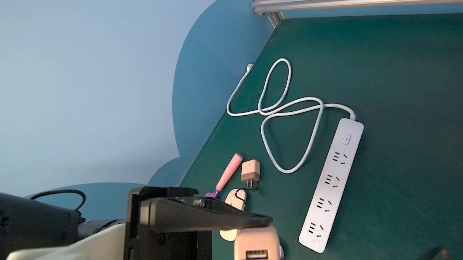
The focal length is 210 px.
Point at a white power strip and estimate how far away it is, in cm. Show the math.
Position in the image: (319, 219)
Endpoints: (310, 248), (352, 120)
Size in the image = √((352 − 310)² + (248 − 120)²) = 135 px
True size ≈ 23.2 cm
Depth = focal length × true size / size in the image = 210 × 23.2 / 135 = 36.1 cm
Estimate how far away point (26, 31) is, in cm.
42.0
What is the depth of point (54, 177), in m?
0.52
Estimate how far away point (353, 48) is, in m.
0.50
